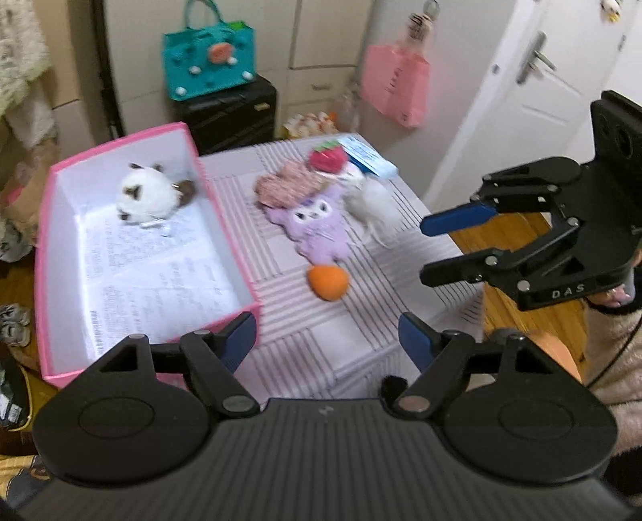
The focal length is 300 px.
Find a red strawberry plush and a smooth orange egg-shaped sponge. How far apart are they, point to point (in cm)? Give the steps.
Red strawberry plush: pixel (328, 158), depth ≈ 42.7 cm
Smooth orange egg-shaped sponge: pixel (328, 281), depth ≈ 32.5 cm
Gap across the image ≈ 16.9 cm
Depth gap = 42.7 − 32.5 = 10.2 cm
Straight-line distance = √(gap across the image² + depth gap²) = √(16.9² + 10.2²) = 19.7 cm
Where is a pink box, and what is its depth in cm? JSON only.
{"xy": [110, 279], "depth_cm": 29.9}
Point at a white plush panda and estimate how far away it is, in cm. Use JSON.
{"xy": [148, 198], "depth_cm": 32.0}
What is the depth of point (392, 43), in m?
0.957
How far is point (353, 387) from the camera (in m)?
0.295
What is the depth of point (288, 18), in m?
0.853
